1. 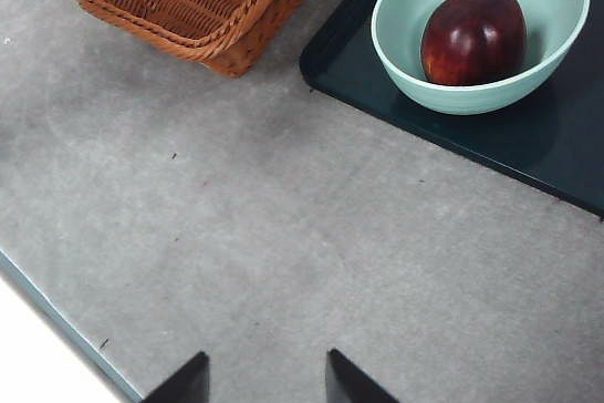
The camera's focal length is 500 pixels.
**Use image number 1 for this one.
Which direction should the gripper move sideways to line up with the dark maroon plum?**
right

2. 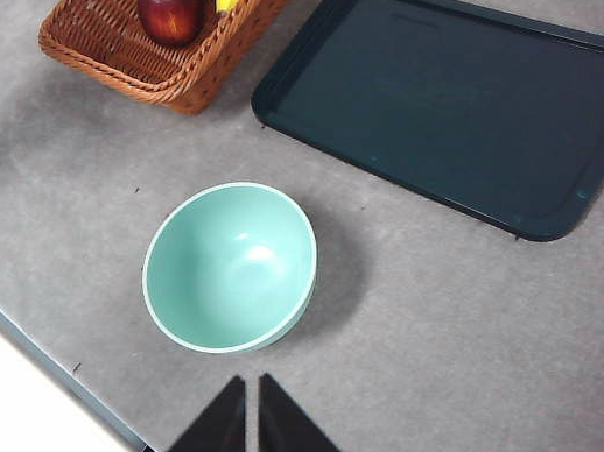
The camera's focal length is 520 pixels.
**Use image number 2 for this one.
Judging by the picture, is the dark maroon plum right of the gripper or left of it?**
left

